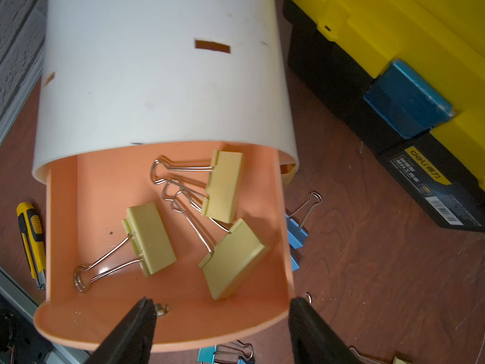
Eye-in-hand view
A tool is carried from the blue clip seen at <297, 234> straight over to the pale yellow binder clip seen at <218, 207>. Does it head right or left in the picture?
Answer: Left.
From the camera's view, which side of the gripper, right or left, is the same side the blue clip seen at <297, 234> is on?
Answer: Right.
